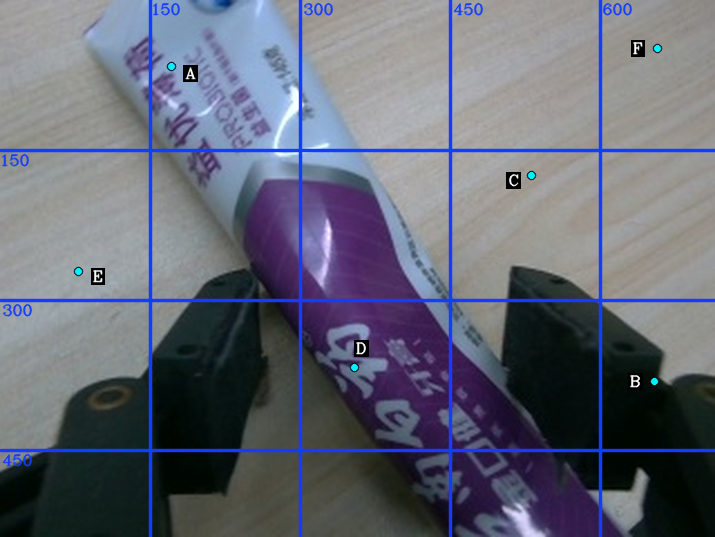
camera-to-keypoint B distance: 6.6 centimeters
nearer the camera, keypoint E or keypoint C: Keypoint E
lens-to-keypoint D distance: 8.4 centimeters
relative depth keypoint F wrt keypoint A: 4.8 centimeters
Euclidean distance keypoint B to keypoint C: 7.6 centimeters
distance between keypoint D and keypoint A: 7.2 centimeters
